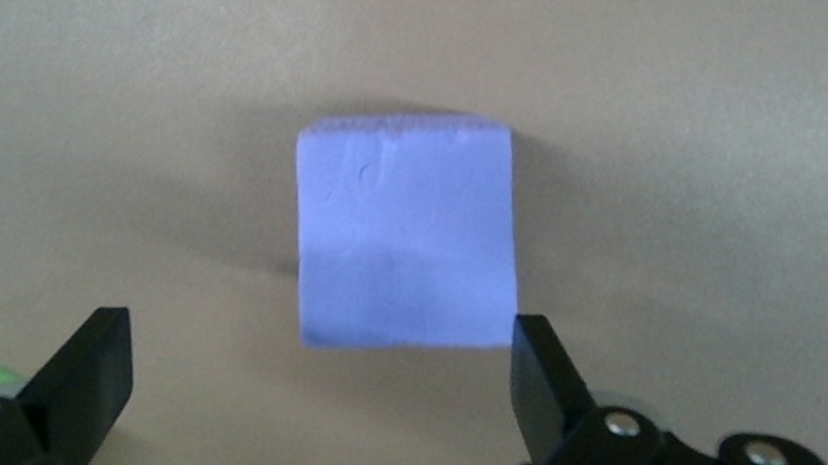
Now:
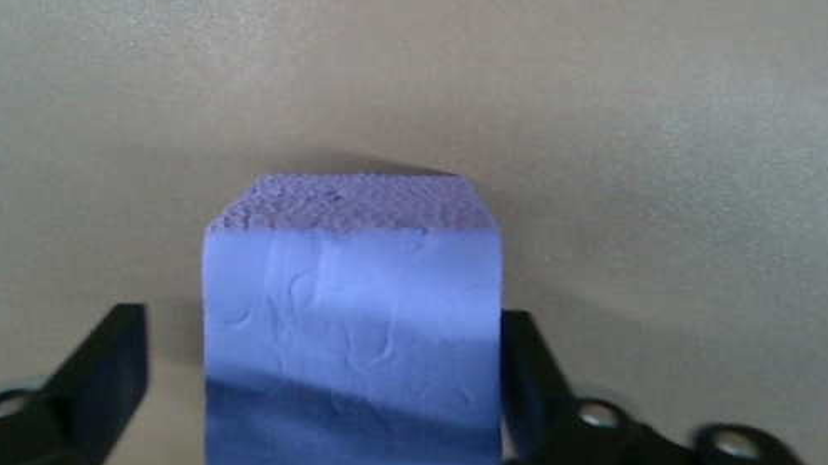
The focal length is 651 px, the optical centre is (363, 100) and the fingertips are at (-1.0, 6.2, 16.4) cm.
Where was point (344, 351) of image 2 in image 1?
[401, 219]
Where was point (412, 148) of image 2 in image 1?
[440, 92]
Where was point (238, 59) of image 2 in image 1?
[300, 28]
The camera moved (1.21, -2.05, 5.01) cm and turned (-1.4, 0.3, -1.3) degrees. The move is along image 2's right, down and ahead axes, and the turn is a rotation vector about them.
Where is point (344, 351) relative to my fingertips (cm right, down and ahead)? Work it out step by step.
In image 1: (401, 219)
Lens distortion: small
Without the rotation = (401, 219) rotated by (1.4, -0.3, 1.3) degrees = (395, 203)
Shift in y = 203 - 351 = -148 px
Pixels from centre = 203 - 100 = 103 px
Depth = (focal length * move down - pixels from centre * move ahead) / shift = (651 * (-2.05) - 103 * 5.01) / (-148) = (-1334.55 - 516.03) / (-148) = -1850.58 / (-148) = 12.5 cm
Right of the camera = (x - centre x) * depth / focal length = (344 - 363) * 12.5 / 651 = -0.4 cm
Down from the camera = (y - centre y) * depth / focal length = (351 - 100) * 12.5 / 651 = 4.8 cm
Offset = (right, down, depth) - fingertips = (-0.4, 4.8, 12.5) - (-1.0, 6.2, 16.4) = (0.6, -1.4, -3.9) cm
Between the fingers? maybe
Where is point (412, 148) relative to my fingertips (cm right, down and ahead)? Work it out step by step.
In image 1: (440, 92)
Lens distortion: small
Without the rotation = (440, 92) rotated by (1.4, -0.3, 1.3) degrees = (437, 78)
Shift in y = 78 - 148 = -70 px
Pixels from centre = 78 - 100 = -22 px
Depth = (focal length * move down - pixels from centre * move ahead) / shift = (651 * (-2.05) - (-22) * 5.01) / (-70) = (-1334.55 - (-110.22)) / (-70) = -1224.33 / (-70) = 17.5 cm
Right of the camera = (x - centre x) * depth / focal length = (412 - 363) * 17.5 / 651 = 1.3 cm
Down from the camera = (y - centre y) * depth / focal length = (148 - 100) * 17.5 / 651 = 1.3 cm
Offset = (right, down, depth) - fingertips = (1.3, 1.3, 17.5) - (-1.0, 6.2, 16.4) = (2.3, -4.9, 1.1) cm
Between the fingers? no
